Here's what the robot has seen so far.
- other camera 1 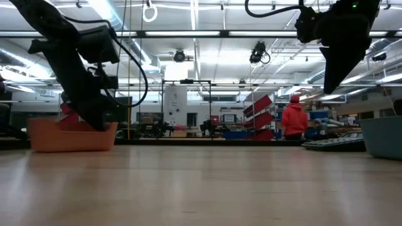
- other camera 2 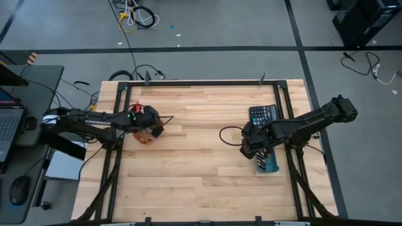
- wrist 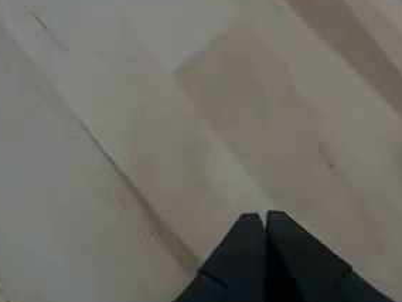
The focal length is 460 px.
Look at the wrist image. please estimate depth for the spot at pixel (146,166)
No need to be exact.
about 9 inches
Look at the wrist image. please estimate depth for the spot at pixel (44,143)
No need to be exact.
about 9 inches
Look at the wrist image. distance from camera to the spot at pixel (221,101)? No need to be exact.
about 9 inches
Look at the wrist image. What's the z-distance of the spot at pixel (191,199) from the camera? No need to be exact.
about 9 inches
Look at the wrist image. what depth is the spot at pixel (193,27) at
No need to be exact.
about 9 inches
